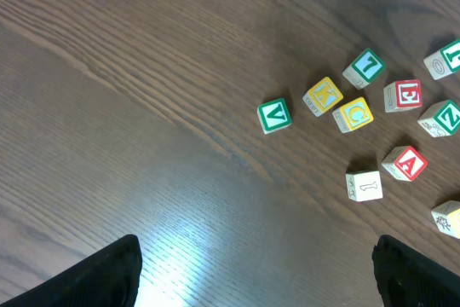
Switching this landscape shot to portrait by rotating it 90 degrees to the right, is the green-marked cube near <274, 118> below or above the white cube near <364, 182>?
A: below
B: above
Answer: B
To grab the white cube near <364, 182> from the side while staying clear of the green-marked cube near <274, 118>, approach from its left or right side, camera's view?
A: right
B: left
Answer: A
